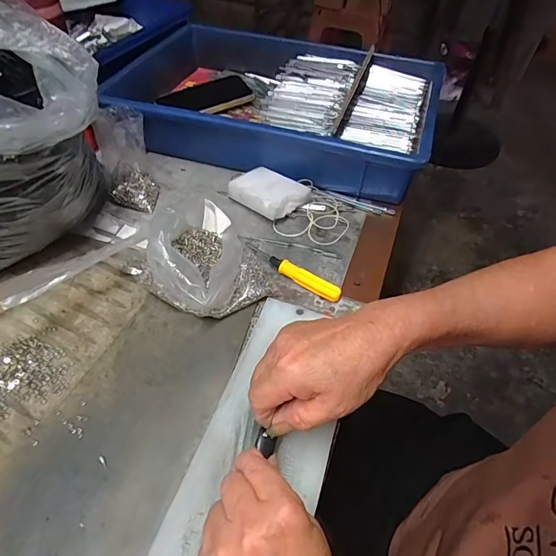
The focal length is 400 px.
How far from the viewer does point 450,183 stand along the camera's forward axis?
1549 millimetres

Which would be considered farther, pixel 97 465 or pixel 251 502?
pixel 97 465

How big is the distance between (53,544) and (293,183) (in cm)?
39.8

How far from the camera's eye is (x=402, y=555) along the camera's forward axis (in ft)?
1.05

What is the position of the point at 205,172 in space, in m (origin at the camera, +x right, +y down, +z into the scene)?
(-0.096, -0.140, 0.535)

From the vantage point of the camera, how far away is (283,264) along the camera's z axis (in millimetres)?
419

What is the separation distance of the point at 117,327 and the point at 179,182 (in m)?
0.23

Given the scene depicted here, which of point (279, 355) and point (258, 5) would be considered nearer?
point (279, 355)

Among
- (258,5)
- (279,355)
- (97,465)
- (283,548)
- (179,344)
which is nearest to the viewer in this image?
(283,548)

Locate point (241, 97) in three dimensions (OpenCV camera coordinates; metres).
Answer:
(-0.057, -0.281, 0.627)

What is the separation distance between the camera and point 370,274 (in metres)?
0.46

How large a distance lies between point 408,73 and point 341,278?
386 mm

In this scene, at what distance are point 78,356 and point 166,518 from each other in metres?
0.16

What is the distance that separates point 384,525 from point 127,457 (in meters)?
0.26

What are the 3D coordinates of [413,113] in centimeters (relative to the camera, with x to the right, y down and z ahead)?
(18.4, -22.2, 54.4)

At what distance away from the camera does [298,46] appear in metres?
0.64

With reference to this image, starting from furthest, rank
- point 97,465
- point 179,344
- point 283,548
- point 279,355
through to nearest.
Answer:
point 179,344 → point 97,465 → point 279,355 → point 283,548

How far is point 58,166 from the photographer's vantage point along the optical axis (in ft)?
1.11

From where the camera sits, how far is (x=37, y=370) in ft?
1.11

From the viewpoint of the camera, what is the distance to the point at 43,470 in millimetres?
292

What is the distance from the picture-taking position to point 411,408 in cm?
44.0

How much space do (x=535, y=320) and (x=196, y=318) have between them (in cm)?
28.0

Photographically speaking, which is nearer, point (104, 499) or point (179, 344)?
point (104, 499)
